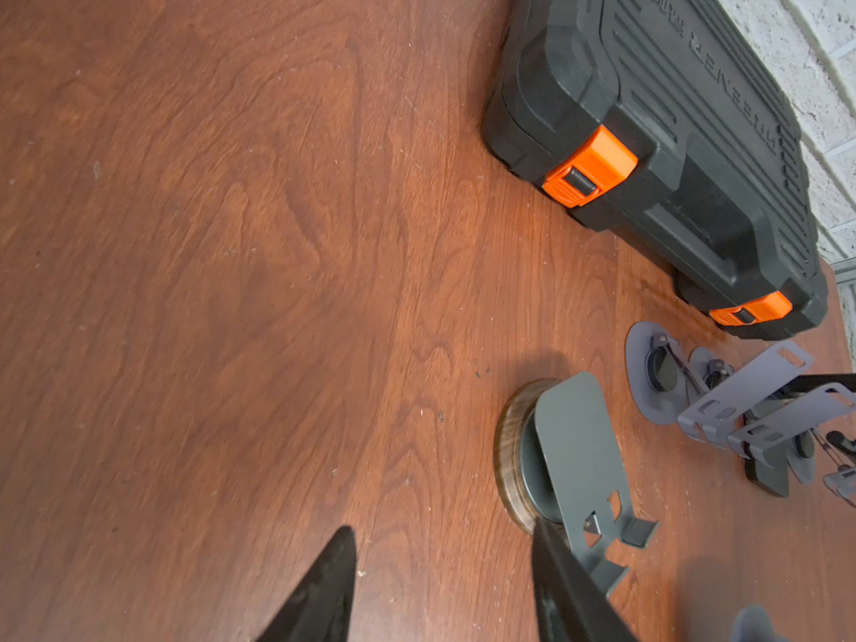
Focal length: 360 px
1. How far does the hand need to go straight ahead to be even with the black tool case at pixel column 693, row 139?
Close to 23.6cm.
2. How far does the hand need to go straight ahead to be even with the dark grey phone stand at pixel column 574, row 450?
Close to 9.5cm.
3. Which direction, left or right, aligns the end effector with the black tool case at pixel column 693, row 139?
I'd say right.
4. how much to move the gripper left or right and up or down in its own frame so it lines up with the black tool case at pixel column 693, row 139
It's 18.2cm to the right and 8.6cm up in the gripper's frame.
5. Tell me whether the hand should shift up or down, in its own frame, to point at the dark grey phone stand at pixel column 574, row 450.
It's down in the gripper's frame.
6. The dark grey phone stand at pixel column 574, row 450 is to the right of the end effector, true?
Yes.
